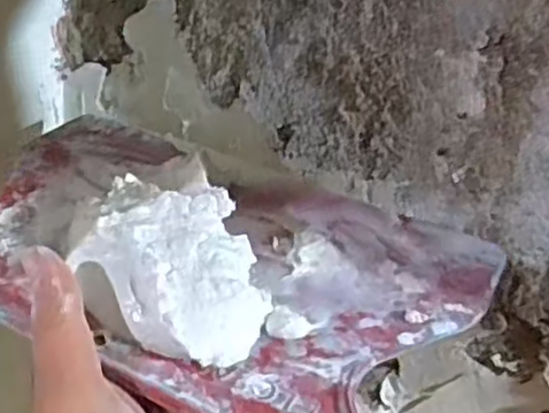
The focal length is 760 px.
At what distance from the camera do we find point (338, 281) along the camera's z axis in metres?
0.290

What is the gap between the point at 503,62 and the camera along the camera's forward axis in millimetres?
349

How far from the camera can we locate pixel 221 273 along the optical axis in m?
0.263

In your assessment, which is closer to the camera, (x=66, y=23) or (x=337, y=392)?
(x=337, y=392)

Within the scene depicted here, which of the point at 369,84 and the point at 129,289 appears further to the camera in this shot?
the point at 369,84

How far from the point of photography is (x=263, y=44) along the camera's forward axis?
0.370 meters

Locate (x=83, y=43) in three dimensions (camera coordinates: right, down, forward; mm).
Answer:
(-103, -88, 402)

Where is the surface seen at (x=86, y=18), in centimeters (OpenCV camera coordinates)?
(-9.9, -9.9, 39.6)

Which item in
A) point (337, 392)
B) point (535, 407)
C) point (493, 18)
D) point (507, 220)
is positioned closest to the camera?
point (337, 392)

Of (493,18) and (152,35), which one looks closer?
(493,18)

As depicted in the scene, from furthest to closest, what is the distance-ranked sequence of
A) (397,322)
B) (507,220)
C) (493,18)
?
1. (507,220)
2. (493,18)
3. (397,322)

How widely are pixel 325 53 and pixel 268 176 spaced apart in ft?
0.219

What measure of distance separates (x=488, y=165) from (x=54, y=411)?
23.8 centimetres

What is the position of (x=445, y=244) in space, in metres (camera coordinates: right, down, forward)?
(0.069, 0.015, 0.318)

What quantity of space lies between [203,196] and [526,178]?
0.168 meters

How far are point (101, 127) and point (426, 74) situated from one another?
6.27 inches

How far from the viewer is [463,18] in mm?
345

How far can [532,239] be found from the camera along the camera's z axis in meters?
0.382

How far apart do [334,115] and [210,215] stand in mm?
117

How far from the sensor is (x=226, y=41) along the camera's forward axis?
1.229 ft

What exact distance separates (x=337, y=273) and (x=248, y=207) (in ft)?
0.170

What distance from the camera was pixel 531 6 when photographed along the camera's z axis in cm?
33.7

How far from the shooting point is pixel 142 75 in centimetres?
39.9
